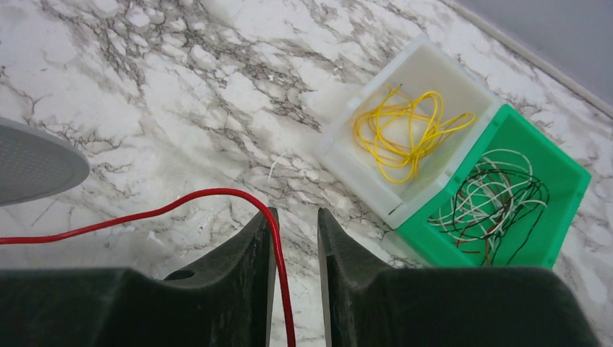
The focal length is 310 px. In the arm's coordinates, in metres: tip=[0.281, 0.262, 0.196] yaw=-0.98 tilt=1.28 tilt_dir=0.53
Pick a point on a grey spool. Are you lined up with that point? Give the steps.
Grey spool: pixel (43, 164)
Going straight down, the gripper lands at: (267, 263)
Offset right in the image ≈ -0.130 m
Offset up in the image ≈ 0.029 m
Image right, in the arm's axes = (cos(yaw), sin(yaw)) = (cos(-0.98), sin(-0.98)) = (0.557, -0.830)
Image up, in the arm's axes = (-sin(yaw), cos(yaw)) = (0.830, 0.557)
Move = offset right × image right + offset up × image up = -0.130 × (0.557, -0.830) + 0.029 × (0.830, 0.557) = (-0.048, 0.124) m
Goal = tip + move = (0.281, 0.262) + (-0.048, 0.124) = (0.233, 0.386) m
Length of the move = √((-0.048)² + 0.124²) = 0.133 m
Lined up (within 0.02 m)? 0.133 ≥ 0.02, so no
